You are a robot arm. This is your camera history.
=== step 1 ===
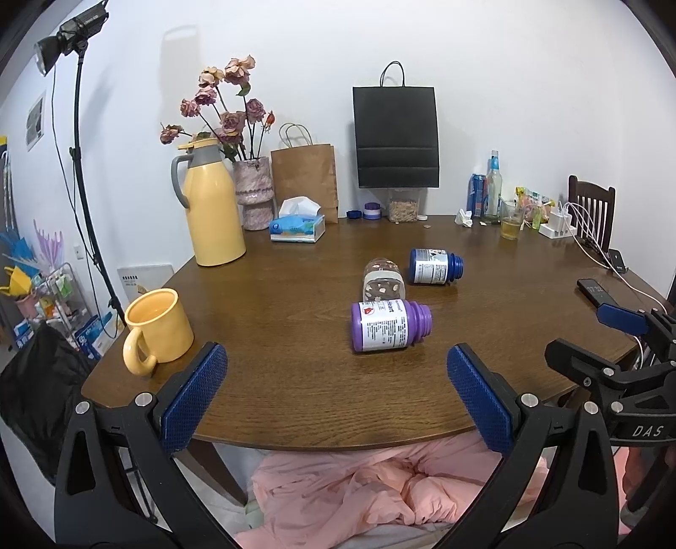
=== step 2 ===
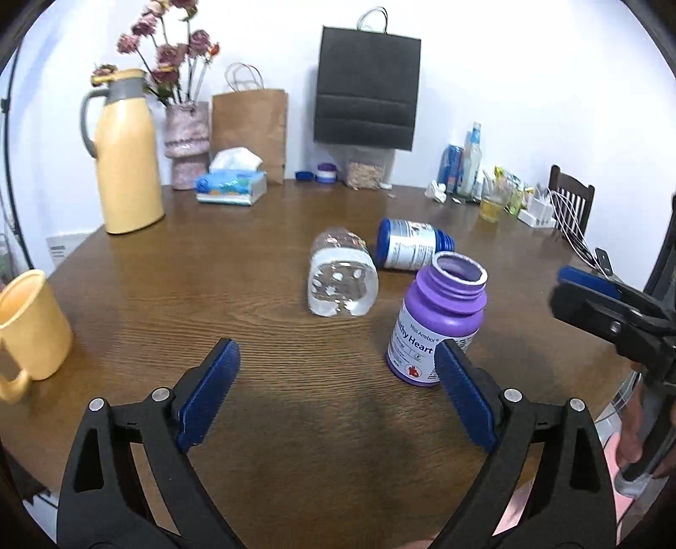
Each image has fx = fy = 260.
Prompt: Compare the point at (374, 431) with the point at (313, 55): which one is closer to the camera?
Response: point at (374, 431)

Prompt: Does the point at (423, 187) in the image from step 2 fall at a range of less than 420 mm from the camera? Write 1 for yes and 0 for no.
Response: 0

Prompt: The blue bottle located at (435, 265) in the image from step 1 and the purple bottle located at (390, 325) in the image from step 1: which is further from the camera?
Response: blue bottle

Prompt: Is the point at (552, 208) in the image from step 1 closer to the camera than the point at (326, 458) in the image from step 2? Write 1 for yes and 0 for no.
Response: 0

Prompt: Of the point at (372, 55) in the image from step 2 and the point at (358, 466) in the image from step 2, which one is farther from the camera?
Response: point at (372, 55) in the image from step 2

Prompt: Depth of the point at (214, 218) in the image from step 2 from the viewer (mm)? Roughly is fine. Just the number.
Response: 440

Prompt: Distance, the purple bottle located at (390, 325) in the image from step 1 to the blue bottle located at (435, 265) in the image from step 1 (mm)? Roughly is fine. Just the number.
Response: 189

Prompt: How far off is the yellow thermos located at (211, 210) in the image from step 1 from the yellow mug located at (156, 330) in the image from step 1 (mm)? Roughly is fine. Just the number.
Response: 343

